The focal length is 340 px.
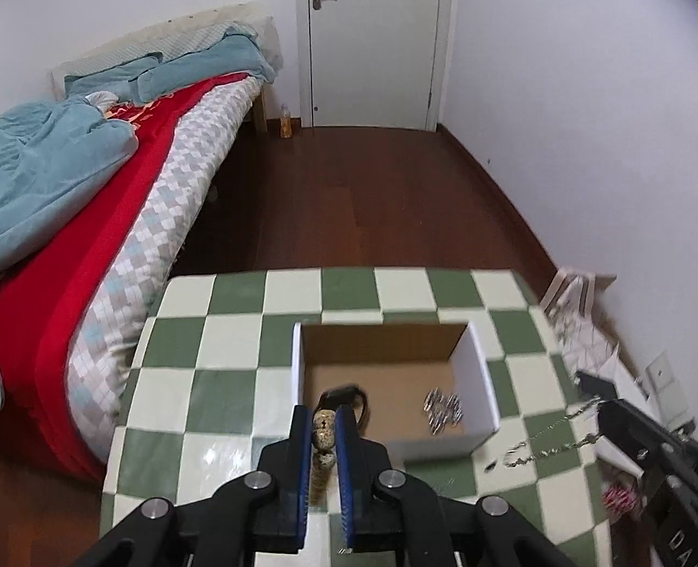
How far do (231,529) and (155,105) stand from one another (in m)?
1.65

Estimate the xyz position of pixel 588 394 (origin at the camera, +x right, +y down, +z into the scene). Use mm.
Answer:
(570, 233, 603)

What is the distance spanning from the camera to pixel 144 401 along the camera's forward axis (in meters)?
0.32

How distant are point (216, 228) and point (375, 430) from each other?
118.5 cm

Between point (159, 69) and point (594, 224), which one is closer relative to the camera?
point (594, 224)

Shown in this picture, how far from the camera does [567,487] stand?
0.27 meters

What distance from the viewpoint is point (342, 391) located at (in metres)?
0.31

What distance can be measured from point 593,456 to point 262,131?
233.0cm

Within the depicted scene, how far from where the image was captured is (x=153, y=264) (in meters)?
0.50

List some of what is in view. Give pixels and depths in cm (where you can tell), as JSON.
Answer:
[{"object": "open cardboard box", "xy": [480, 370], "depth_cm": 29.8}, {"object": "thin silver chain", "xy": [548, 452]}, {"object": "white door", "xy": [372, 39]}, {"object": "bed", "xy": [45, 228], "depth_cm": 42.7}, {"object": "black band", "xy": [352, 395]}, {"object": "speckled wooden bead bracelet", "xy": [324, 446]}]

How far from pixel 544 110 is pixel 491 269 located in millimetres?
721

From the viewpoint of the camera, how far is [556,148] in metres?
1.04

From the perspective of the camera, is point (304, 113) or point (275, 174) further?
point (304, 113)

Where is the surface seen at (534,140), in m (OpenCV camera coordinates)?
(0.792, -0.630, 1.176)

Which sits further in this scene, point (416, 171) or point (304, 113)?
point (304, 113)

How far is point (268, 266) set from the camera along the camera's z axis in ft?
3.72

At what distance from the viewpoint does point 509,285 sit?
19.09 inches

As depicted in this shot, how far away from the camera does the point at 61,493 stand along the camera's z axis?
0.51m
